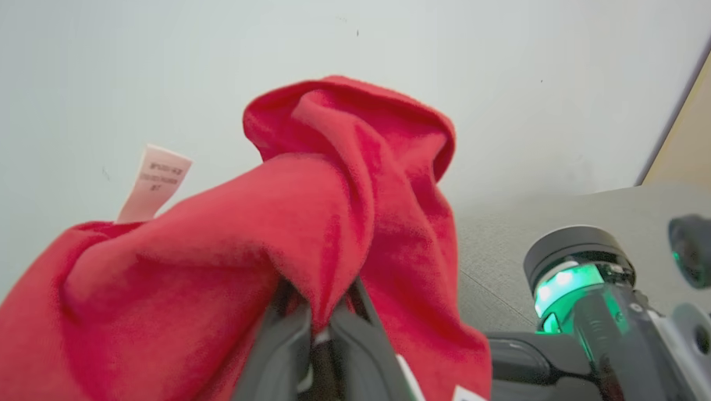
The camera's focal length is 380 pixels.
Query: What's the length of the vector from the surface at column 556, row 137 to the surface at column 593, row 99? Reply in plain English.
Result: Somewhere around 6.3 in.
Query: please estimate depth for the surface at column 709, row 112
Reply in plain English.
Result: Close to 49.5 in.
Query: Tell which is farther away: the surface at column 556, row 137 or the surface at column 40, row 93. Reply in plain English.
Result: The surface at column 556, row 137 is more distant.
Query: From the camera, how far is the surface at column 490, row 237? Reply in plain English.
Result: The depth is 25.7 in.
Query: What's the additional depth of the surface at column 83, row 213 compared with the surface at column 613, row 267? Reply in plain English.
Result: Looks like 14.3 in.
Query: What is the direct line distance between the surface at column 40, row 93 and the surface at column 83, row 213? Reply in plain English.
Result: I get 7.0 in.
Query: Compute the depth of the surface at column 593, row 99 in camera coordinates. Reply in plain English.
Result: The surface at column 593, row 99 sits about 47.7 in away.
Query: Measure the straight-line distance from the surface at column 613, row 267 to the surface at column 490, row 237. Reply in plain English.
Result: Best guess: 19.5 in.
